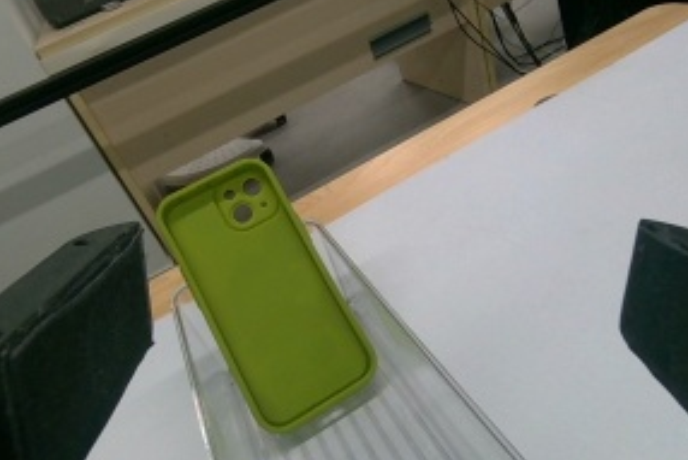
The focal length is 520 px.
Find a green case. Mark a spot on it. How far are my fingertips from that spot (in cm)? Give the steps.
Where the fingertips would meet: at (373, 246), depth ~ 11.4 cm
Green case: at (294, 343), depth ~ 30.4 cm
Forward = object depth - fingertip depth = 30.4 - 11.4 = 19.0 cm
Right of the fingertips ~ -2.9 cm
Down from the fingertips ~ 6.9 cm
Straight-line distance = sqrt(forward**2 + right**2 + down**2) = sqrt(19.0**2 + (-2.9)**2 + 6.9**2) = 20.4 cm
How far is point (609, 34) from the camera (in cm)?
61.5
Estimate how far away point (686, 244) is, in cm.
7.0
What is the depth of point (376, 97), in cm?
223.4
